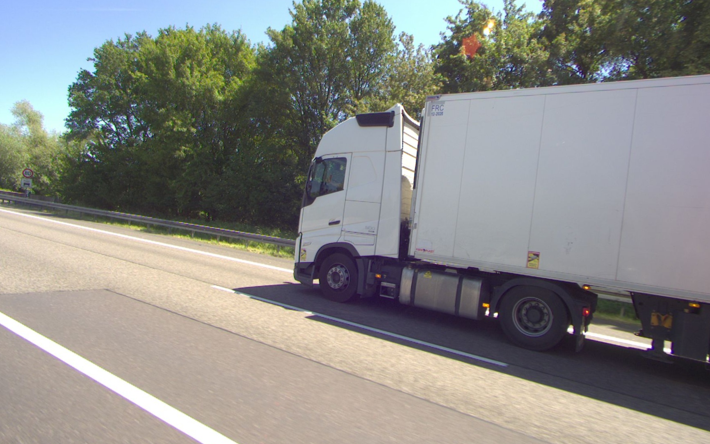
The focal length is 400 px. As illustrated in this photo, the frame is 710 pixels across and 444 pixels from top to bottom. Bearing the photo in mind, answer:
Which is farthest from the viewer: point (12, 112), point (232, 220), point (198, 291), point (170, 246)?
point (12, 112)

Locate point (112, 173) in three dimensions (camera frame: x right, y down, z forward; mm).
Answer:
(-20197, -3834, 34493)

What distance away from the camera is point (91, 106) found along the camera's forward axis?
110ft

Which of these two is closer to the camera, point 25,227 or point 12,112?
point 25,227

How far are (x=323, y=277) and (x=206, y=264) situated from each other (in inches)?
200

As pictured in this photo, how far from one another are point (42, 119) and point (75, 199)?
32.6 meters

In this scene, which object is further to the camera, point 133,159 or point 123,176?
point 123,176

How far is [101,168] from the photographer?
117ft

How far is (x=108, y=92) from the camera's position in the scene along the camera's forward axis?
103 ft

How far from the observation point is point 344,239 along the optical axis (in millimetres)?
8267

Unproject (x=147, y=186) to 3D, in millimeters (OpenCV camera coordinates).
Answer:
(-14859, -2446, 29459)

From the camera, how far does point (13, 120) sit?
5653 centimetres

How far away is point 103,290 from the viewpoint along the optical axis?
692 centimetres

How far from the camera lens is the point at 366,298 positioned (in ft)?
26.2

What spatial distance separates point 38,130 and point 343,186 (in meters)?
63.9

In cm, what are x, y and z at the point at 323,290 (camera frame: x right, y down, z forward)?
(-75, 159, 967)

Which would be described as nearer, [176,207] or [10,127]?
[176,207]

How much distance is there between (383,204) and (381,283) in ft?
4.77

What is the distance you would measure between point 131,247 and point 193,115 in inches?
825

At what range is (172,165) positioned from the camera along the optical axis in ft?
95.2

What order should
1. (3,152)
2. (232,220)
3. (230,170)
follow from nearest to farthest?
(230,170) < (232,220) < (3,152)

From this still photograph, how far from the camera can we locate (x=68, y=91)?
1402 inches

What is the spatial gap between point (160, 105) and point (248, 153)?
21.2 feet
